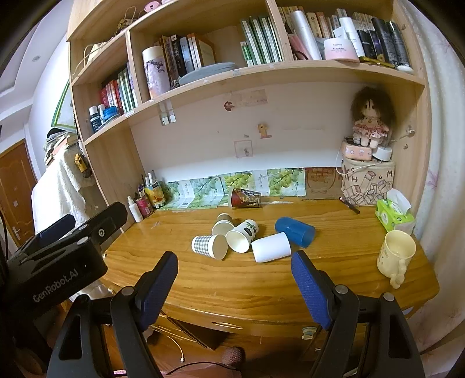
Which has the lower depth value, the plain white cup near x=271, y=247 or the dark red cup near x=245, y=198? plain white cup
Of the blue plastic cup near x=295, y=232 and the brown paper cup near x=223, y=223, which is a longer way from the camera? brown paper cup
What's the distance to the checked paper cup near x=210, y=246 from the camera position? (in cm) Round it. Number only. 45
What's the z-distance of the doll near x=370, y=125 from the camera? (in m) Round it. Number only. 0.41
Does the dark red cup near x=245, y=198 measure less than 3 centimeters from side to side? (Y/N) N
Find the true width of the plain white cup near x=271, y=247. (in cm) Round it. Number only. 6
